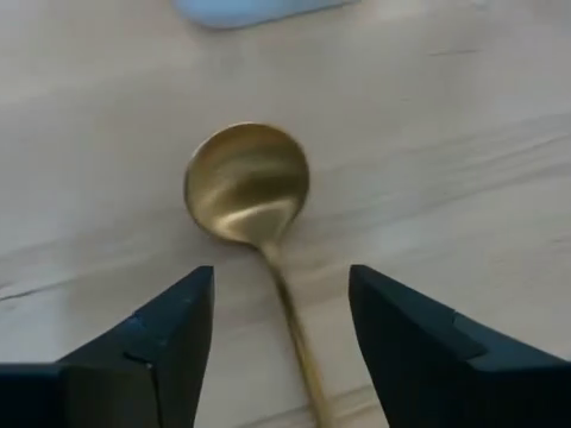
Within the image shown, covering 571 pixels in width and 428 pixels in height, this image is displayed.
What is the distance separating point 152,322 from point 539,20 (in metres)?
0.17

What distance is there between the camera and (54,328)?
4.56 inches

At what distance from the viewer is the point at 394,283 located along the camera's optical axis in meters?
0.10

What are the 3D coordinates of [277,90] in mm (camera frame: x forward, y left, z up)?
(130, 3, 41)

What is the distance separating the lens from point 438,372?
6.7 centimetres

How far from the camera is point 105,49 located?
0.12m

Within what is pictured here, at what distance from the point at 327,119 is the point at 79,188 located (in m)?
0.09

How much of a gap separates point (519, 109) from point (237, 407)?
145mm

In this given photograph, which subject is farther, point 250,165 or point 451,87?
point 451,87

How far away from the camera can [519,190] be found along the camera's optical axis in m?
0.15

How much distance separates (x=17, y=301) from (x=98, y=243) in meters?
0.03

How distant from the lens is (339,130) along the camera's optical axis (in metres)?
0.13

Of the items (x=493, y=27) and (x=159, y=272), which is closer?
(x=159, y=272)

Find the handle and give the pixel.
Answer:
[297,339]

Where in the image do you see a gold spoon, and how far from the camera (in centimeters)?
(250, 189), 11.3 centimeters

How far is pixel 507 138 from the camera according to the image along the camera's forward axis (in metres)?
0.15

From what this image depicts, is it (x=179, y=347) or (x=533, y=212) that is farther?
(x=533, y=212)

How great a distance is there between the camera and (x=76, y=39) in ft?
0.39

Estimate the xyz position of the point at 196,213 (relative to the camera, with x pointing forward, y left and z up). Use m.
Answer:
(0.112, 0.026, 0.000)
